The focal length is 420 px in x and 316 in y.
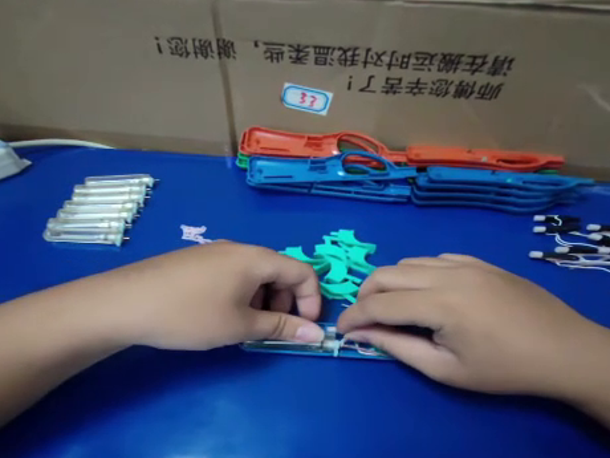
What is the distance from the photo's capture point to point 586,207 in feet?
1.325

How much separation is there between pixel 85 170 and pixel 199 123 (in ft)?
0.412

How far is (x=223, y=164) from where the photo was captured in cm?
45.8

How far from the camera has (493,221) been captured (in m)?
0.382

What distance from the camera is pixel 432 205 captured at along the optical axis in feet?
1.303

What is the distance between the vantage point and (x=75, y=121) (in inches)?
18.07

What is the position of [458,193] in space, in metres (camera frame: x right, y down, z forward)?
(0.138, -0.040, 0.397)

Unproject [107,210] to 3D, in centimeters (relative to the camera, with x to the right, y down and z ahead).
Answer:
(-16.5, -1.9, 36.8)

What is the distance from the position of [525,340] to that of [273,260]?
0.135 meters

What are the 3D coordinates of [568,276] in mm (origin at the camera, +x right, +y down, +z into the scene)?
(202, 48, 322)

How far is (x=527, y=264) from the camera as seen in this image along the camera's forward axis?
1.087 ft

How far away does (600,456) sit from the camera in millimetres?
195

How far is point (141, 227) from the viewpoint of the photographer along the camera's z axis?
14.24 inches

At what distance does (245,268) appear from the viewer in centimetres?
22.1
